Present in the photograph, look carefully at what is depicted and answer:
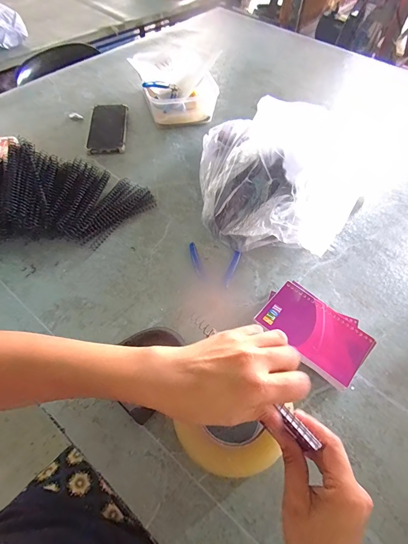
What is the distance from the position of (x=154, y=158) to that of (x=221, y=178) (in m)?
0.198

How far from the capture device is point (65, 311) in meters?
0.457

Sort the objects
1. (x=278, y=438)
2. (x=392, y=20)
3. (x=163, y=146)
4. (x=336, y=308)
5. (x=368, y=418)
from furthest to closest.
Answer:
(x=392, y=20) → (x=163, y=146) → (x=336, y=308) → (x=368, y=418) → (x=278, y=438)

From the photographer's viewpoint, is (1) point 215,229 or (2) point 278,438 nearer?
(2) point 278,438

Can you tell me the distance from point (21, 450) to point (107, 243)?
1040 millimetres

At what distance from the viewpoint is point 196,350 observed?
0.251m

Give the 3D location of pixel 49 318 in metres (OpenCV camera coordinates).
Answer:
(-0.226, 0.067, 0.454)

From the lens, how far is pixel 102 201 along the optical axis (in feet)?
1.849

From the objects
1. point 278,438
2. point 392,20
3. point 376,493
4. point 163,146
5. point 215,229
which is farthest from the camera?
point 392,20

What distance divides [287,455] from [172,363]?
0.131 metres

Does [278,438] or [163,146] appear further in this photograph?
[163,146]

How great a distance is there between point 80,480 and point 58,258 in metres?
0.336

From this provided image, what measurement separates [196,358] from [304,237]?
0.260 metres

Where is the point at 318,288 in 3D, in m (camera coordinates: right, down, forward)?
(0.179, 0.026, 0.485)

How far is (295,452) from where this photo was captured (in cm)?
26.5

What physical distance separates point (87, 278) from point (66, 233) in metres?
0.090

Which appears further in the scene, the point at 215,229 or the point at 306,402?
the point at 215,229

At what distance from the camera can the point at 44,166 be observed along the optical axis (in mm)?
554

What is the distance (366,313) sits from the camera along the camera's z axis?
1.516 feet

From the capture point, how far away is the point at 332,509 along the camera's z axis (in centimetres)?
22.7

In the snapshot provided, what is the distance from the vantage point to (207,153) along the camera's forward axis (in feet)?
2.040

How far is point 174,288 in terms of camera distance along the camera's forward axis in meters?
0.479

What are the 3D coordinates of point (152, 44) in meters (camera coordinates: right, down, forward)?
(-0.162, -0.718, 0.980)
